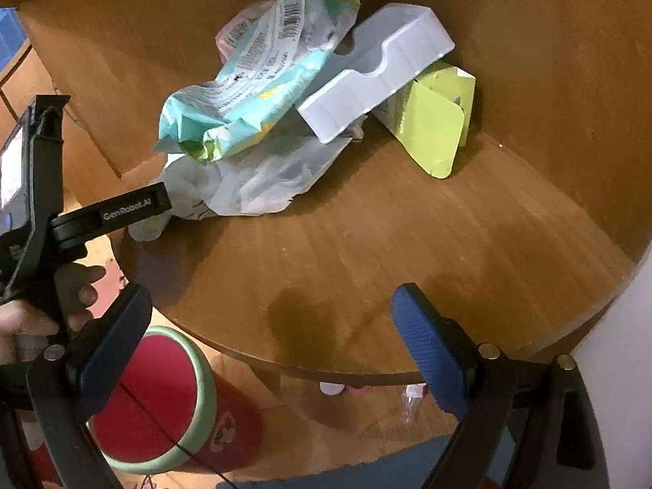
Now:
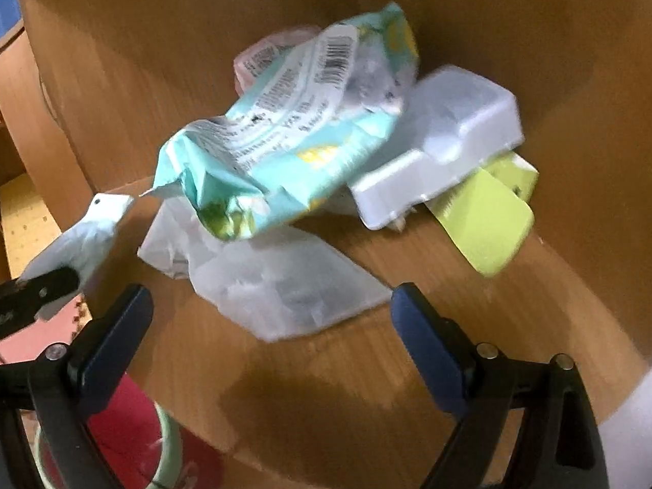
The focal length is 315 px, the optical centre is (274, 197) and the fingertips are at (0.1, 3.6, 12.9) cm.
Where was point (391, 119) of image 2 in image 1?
[324, 53]
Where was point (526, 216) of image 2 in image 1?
[462, 116]
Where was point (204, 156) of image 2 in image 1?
[185, 106]
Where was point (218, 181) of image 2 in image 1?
[194, 122]
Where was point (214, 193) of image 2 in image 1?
[192, 131]
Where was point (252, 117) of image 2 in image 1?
[234, 77]
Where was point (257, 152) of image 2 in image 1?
[235, 102]
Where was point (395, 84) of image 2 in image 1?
[334, 27]
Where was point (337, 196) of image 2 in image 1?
[294, 122]
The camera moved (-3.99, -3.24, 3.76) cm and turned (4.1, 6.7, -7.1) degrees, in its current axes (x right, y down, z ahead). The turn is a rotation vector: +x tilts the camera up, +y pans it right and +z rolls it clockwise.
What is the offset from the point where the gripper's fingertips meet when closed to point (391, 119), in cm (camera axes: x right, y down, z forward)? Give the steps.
Match in image 1: (324, 53)
Lens distortion: significant, but it mostly cancels in the depth
Corrected for the turn = (324, 53) rotated by (-4.1, -6.7, 7.1) degrees = (301, 86)
Disparity in x = 301 - 391 = -90 px
Pixels from centre = 301 - 274 = 27 px
Depth = (focal length * move right - pixels from centre * move ahead) / disparity = (315 * (-3.99) - 27 * 3.76) / (-90) = (-1256.85 - 101.52) / (-90) = -1358.37 / (-90) = 15.1 cm
Right of the camera ≈ 6.0 cm
Down from the camera ≈ -4.0 cm
Offset = (right, down, depth) - fingertips = (6.0, -4.0, 15.1) - (0.1, 3.6, 12.9) = (5.9, -7.6, 2.2) cm
Between the fingers? no
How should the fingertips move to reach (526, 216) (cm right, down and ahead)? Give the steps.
Match in image 1: (462, 116)
Lens distortion: too large to triangulate
Estimated depth ≈ 12.1 cm
Right of the camera ≈ 12.8 cm
Down from the camera ≈ 1.0 cm
Offset = (right, down, depth) - fingertips = (12.8, 1.0, 12.1) - (0.1, 3.6, 12.9) = (12.7, -2.6, -0.8) cm
Between the fingers? no
